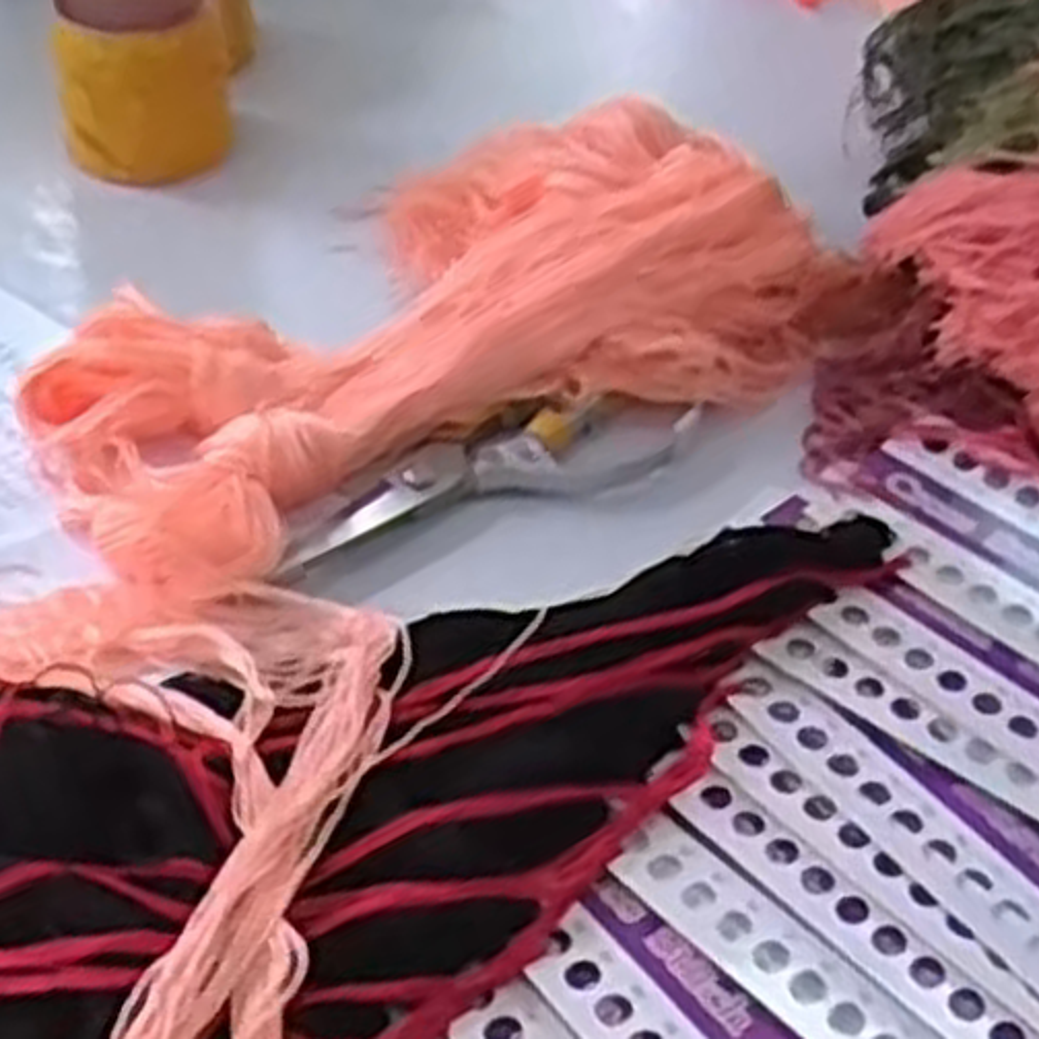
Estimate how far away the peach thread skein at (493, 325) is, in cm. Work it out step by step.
Edge pixels: (43, 477), (791, 206)
Physical size ≈ 33.4 cm
Size in pixels = √((791 − 43)² + (477 − 206)²) = 796 px
Focal length ≈ 1540 px
Distance from the camera = focal length × physical size ÷ size in pixels = 1540 × 33.4 ÷ 796 = 64.6 cm
